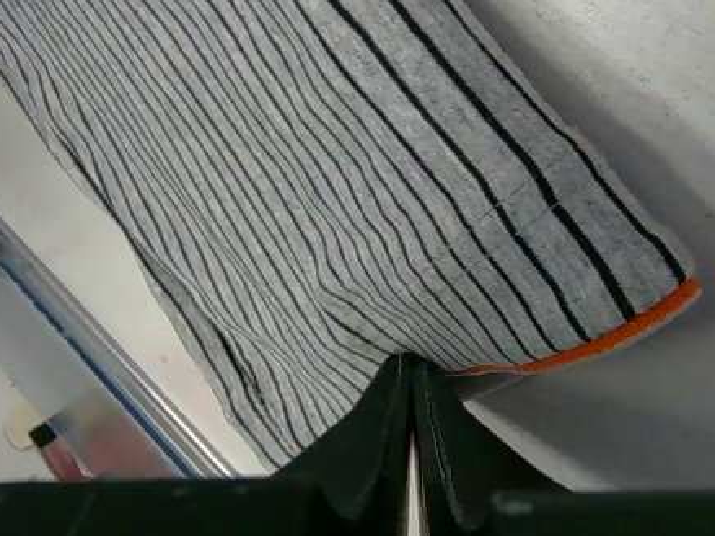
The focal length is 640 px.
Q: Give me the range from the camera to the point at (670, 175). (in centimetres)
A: About 8.3 centimetres.
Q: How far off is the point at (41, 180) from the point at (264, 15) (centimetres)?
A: Around 23.8 centimetres, point to point.
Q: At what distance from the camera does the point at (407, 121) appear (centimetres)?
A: Roughly 10.9 centimetres from the viewpoint.
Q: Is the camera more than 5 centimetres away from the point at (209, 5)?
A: yep
